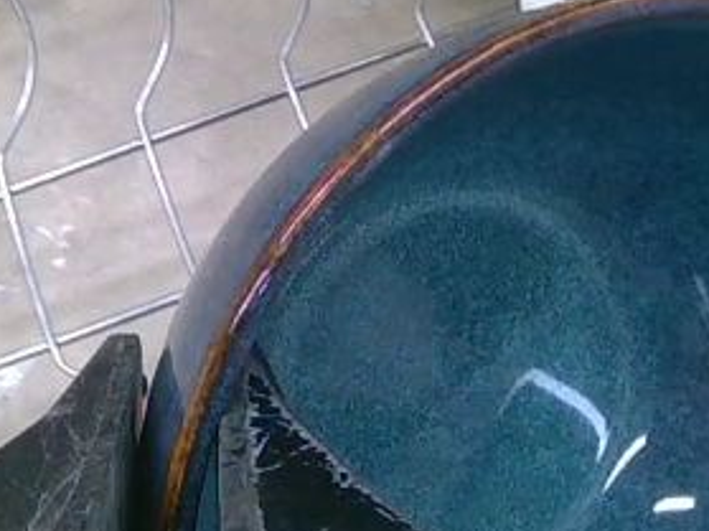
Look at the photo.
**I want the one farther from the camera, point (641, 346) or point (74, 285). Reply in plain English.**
From the camera's viewpoint, the farther of point (641, 346) and point (74, 285) is point (74, 285).

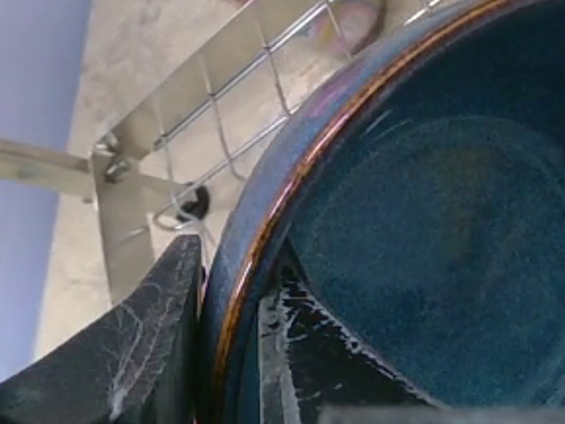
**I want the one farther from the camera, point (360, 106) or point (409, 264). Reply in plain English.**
From the camera's viewpoint, the farther of point (360, 106) and point (409, 264) is point (409, 264).

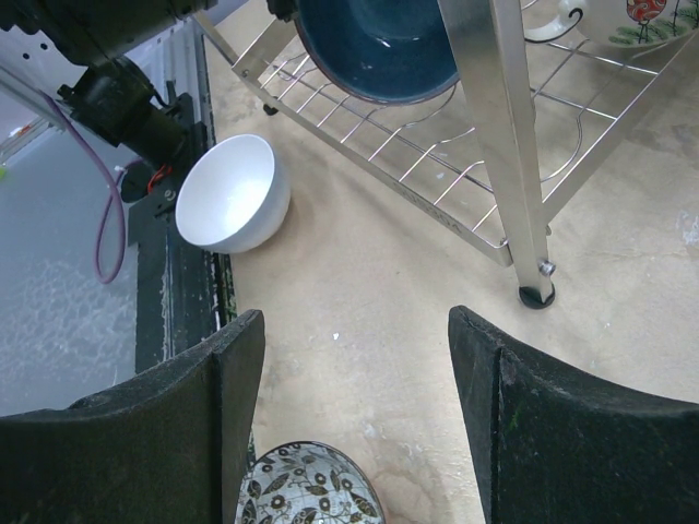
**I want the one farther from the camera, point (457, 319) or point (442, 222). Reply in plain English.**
From the camera's viewpoint, the farther of point (457, 319) and point (442, 222) is point (442, 222).

